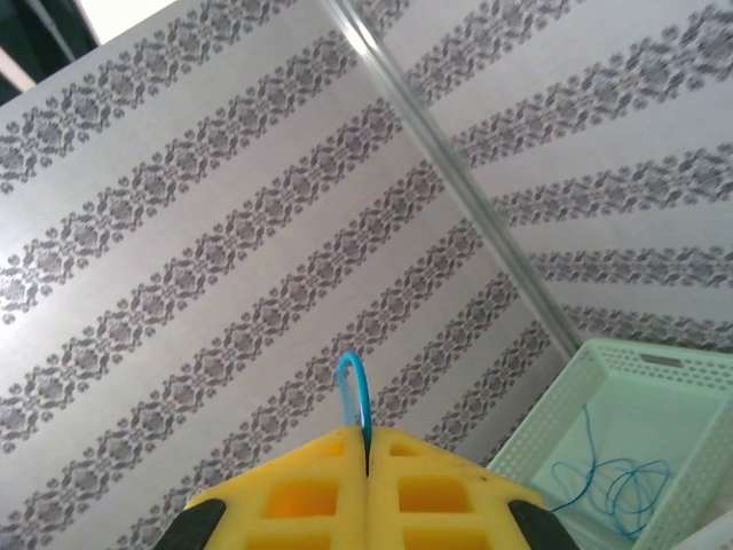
the point at [433, 174] range from camera: 32.9 inches
depth at the point at [164, 195]: 26.6 inches
more distant of the point at [622, 397] / the point at [29, 49]: the point at [29, 49]
the point at [411, 315] camera range: 32.8 inches
farther target (the point at [529, 240], the point at [637, 164]): the point at [529, 240]
the point at [29, 49] / the point at [164, 195] distance: 131.1 inches
